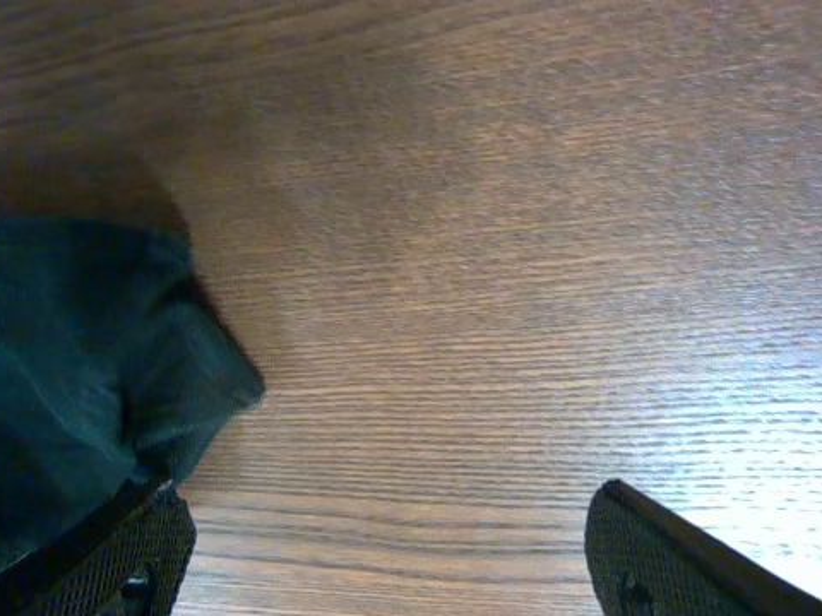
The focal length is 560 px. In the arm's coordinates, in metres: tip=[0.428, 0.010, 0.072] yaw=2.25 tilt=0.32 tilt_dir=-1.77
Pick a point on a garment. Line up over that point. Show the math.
Garment: at (50, 379)
Where the gripper would land: (440, 374)
Error right in the picture: about -0.132 m
Error up in the picture: about -0.008 m
Picture right, in the arm's axes = (cos(yaw), sin(yaw)) = (cos(2.25), sin(2.25)) = (-0.628, 0.778)
Picture up, in the arm's axes = (-sin(yaw), cos(yaw)) = (-0.778, -0.628)
Move = error right * picture right + error up * picture up = -0.132 * (-0.628, 0.778) + (-0.008) * (-0.778, -0.628) = (0.089, -0.098) m
New position = tip + move = (0.428, 0.010) + (0.089, -0.098) = (0.517, -0.088) m
Length of the move = sqrt(0.089^2 + (-0.098)^2) = 0.132 m
Lined up already (within 0.02 m)? 0.132 >= 0.02, so no
